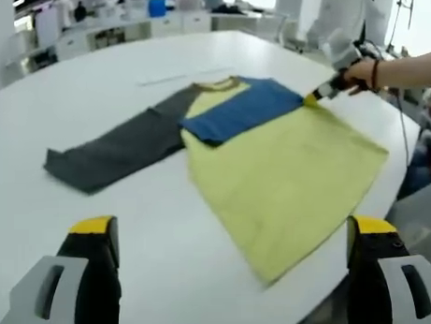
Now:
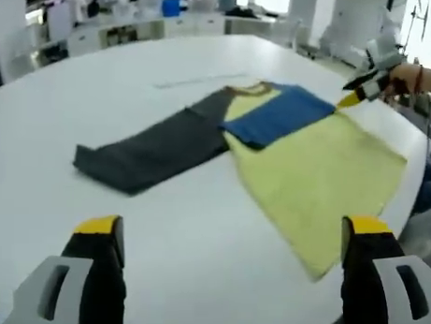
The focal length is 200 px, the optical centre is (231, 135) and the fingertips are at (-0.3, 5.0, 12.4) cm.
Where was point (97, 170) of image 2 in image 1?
[63, 172]
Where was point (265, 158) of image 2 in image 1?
[222, 155]
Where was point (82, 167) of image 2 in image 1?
[51, 169]
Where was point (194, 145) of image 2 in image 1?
[151, 144]
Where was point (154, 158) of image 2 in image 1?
[112, 159]
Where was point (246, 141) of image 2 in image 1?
[203, 139]
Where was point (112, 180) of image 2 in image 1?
[74, 181]
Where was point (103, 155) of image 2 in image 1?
[69, 158]
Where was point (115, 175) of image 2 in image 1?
[77, 176]
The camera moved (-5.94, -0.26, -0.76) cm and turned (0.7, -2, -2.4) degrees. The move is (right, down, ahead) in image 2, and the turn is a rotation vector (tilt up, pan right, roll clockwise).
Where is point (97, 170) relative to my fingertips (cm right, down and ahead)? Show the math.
Same point in image 1: (63, 172)
Lens distortion: too large to triangulate
Estimated depth ≈ 24.1 cm
Right of the camera ≈ -19.6 cm
Down from the camera ≈ 5.2 cm
Offset = (right, down, depth) - fingertips = (-19.6, 5.2, 24.1) - (-0.3, 5.0, 12.4) = (-19.3, 0.2, 11.7) cm
Would closing now pinch that exact spot? no
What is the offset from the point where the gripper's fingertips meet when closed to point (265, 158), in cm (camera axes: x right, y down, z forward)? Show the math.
Same point in image 1: (222, 155)
Lens distortion: small
Corrected for the turn = (222, 155) rotated by (-0.7, 2, 2.4) degrees = (228, 157)
Parallax in x = 228 - 265 = -37 px
Pixels from centre = 228 - 231 = -3 px
Depth = (focal length * move right - pixels from centre * move ahead) / parallax = (200 * (-5.94) - (-3) * (-0.76)) / (-37) = (-1188 - 2.28) / (-37) = -1190.28 / (-37) = 32.2 cm
Right of the camera ≈ 5.7 cm
Down from the camera ≈ 3.8 cm
Offset = (right, down, depth) - fingertips = (5.7, 3.8, 32.2) - (-0.3, 5.0, 12.4) = (6.0, -1.2, 19.8) cm
Would closing now pinch that exact spot? no
